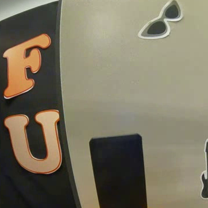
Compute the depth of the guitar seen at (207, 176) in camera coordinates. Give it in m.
around 0.14 metres
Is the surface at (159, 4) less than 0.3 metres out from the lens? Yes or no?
yes
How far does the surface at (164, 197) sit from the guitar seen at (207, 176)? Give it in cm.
around 5 centimetres
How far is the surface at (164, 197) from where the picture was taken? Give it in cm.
around 14 centimetres
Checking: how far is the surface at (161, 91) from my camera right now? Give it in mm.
around 155 millimetres
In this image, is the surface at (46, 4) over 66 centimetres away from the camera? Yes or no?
yes
